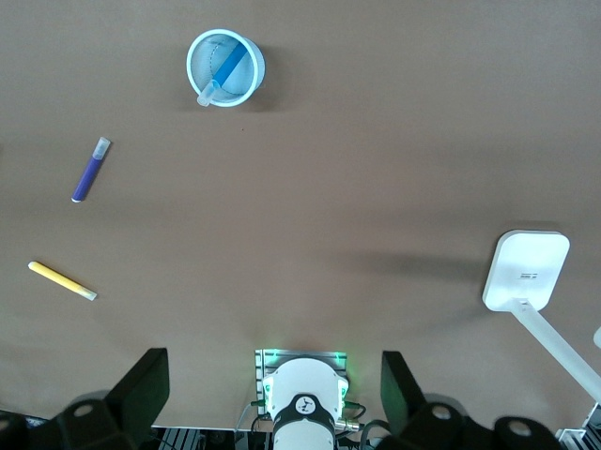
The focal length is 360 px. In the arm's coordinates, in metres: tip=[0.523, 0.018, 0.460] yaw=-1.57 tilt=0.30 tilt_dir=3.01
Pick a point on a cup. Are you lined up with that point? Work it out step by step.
Cup: at (249, 49)
Going straight down, the gripper lands at: (303, 147)
Gap right in the image: about -0.062 m
Gap up in the image: about 0.142 m
Image right, in the arm's axes = (cos(yaw), sin(yaw)) = (cos(-1.57), sin(-1.57)) = (0.001, -1.000)
Image up, in the arm's axes = (-sin(yaw), cos(yaw)) = (1.000, 0.001)
Move = gap right * image right + gap up * image up = -0.062 * (0.001, -1.000) + 0.142 * (1.000, 0.001) = (0.142, 0.062) m
Target = tip + move = (0.523, 0.018) + (0.142, 0.062) = (0.665, 0.080) m
Length of the move = sqrt(0.142^2 + 0.062^2) = 0.155 m
Lined up (within 0.02 m)? 0.155 >= 0.02, so no
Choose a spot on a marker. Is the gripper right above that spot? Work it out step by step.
Marker: at (226, 64)
Going straight down, the gripper lands at: (303, 147)
Gap right in the image: about -0.100 m
Gap up in the image: about 0.126 m
Image right, in the arm's axes = (cos(yaw), sin(yaw)) = (cos(-1.57), sin(-1.57)) = (0.001, -1.000)
Image up, in the arm's axes = (-sin(yaw), cos(yaw)) = (1.000, 0.001)
Move = gap right * image right + gap up * image up = -0.100 * (0.001, -1.000) + 0.126 * (1.000, 0.001) = (0.126, 0.100) m
Target = tip + move = (0.523, 0.018) + (0.126, 0.100) = (0.649, 0.118) m
Length of the move = sqrt(0.126^2 + 0.100^2) = 0.161 m
Lined up (within 0.02 m)? 0.161 >= 0.02, so no
